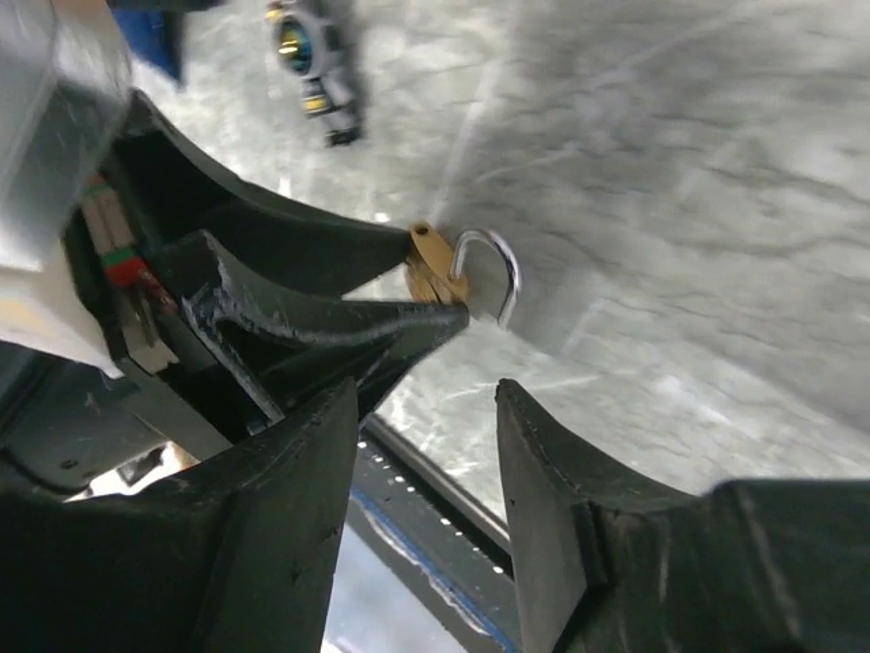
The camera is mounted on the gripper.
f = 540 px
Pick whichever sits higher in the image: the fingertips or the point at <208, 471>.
the fingertips
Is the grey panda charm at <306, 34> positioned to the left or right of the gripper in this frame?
left
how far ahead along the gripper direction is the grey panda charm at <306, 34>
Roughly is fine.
14 centimeters
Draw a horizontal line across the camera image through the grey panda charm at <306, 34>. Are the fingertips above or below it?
below
